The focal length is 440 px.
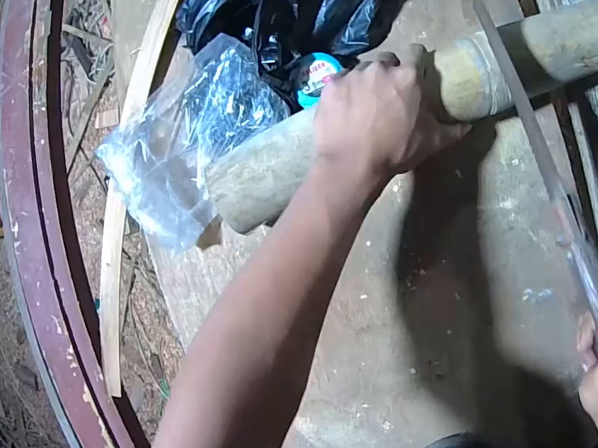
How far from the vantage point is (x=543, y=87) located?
1.207ft

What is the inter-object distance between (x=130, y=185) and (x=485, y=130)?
38.3cm

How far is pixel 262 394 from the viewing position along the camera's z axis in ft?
0.795

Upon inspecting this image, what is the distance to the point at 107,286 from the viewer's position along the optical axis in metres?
0.518

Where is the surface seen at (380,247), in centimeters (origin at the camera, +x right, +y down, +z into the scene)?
(8.4, 2.5, 44.7)

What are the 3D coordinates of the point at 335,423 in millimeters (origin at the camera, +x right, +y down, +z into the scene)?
(31, 231, 474)

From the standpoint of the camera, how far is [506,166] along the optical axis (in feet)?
1.354

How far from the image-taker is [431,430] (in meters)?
0.453

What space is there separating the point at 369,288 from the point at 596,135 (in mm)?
308

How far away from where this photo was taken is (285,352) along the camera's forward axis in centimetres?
26.1

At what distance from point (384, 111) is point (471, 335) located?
26.6cm

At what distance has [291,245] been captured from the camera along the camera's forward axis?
288 mm

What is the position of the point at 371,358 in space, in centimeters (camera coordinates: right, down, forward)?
(7.5, 14.7, 46.0)

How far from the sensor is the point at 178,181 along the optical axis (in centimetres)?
48.2

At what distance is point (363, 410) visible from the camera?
1.531 feet

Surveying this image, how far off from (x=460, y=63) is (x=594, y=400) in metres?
0.303
